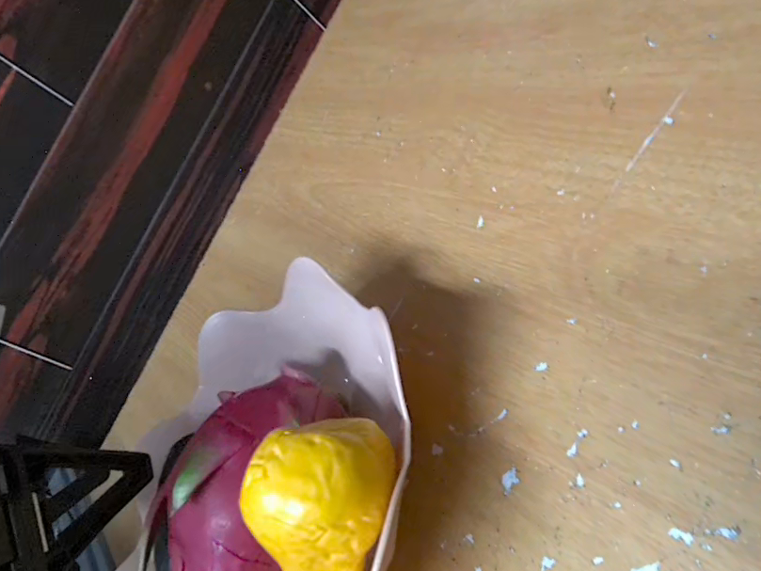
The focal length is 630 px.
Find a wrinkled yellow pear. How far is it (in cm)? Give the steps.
Position in the image: (318, 483)
Edges: (241, 490), (382, 527)
Size in the image = √((382 − 241)² + (527 − 490)²) = 146 px
Real size ≈ 6.1 cm
Distance from the camera = focal length × real size / size in the image = 630 × 6.1 / 146 = 26.3 cm
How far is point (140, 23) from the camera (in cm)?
62.3
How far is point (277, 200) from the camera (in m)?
0.57
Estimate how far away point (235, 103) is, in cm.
69.1
